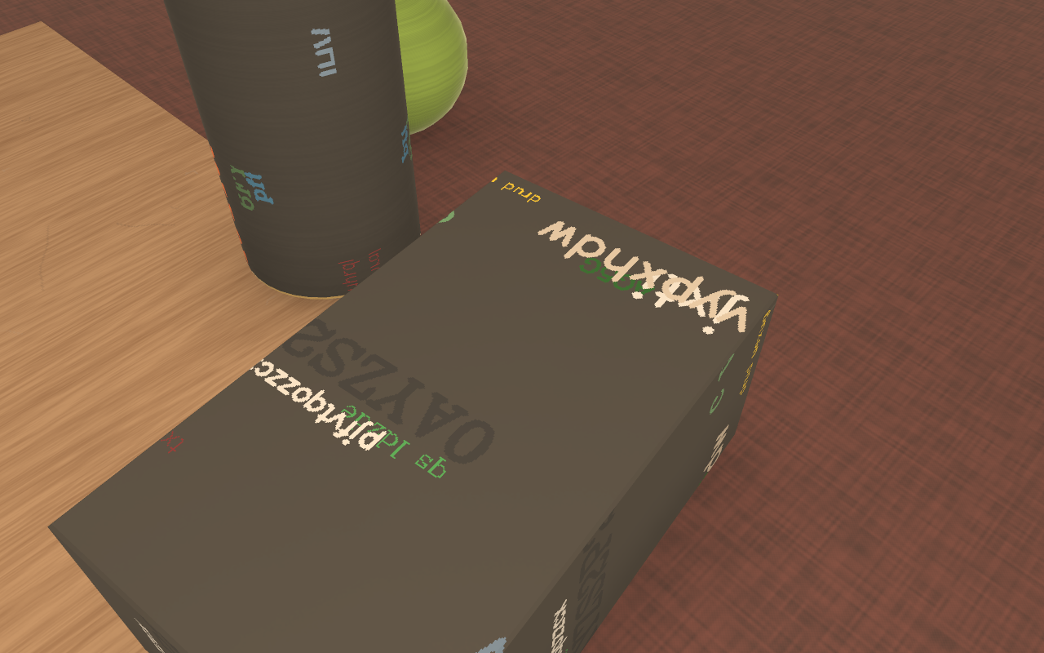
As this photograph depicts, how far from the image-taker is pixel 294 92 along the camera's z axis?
0.237 meters

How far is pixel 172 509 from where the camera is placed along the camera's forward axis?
17.1 cm

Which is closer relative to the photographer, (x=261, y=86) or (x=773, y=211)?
(x=261, y=86)

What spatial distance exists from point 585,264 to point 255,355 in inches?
4.95

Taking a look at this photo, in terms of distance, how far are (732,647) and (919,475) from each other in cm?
8.5

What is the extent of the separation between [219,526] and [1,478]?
12.4 centimetres

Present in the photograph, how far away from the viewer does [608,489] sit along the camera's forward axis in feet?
0.572

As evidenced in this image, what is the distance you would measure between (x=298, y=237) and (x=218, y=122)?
1.73 inches

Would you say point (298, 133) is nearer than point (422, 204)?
Yes

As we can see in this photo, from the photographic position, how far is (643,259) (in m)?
0.224

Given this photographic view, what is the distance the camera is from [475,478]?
176 mm

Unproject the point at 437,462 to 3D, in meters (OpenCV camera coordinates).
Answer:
(-0.018, 0.029, 0.179)

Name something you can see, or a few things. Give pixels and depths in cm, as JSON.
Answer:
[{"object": "box", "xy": [440, 448], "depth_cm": 18.1}]

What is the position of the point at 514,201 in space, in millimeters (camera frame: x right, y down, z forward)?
(-2, -36, 241)

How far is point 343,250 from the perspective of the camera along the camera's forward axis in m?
0.282

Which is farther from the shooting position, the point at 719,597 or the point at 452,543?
the point at 719,597

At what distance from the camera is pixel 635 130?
38.0 centimetres

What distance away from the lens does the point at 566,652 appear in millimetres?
198
